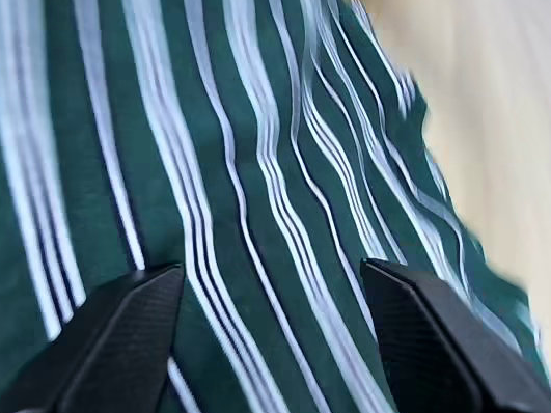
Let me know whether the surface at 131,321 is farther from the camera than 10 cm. No.
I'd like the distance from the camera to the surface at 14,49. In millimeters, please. Its depth is about 96 mm.
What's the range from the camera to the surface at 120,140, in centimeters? The camera is 10.0 cm from the surface at 120,140.
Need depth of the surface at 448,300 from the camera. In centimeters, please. 6.4 cm from the camera.
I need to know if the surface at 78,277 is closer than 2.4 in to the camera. No.
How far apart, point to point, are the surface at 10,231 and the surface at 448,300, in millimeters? Roughly 106 mm in a straight line.
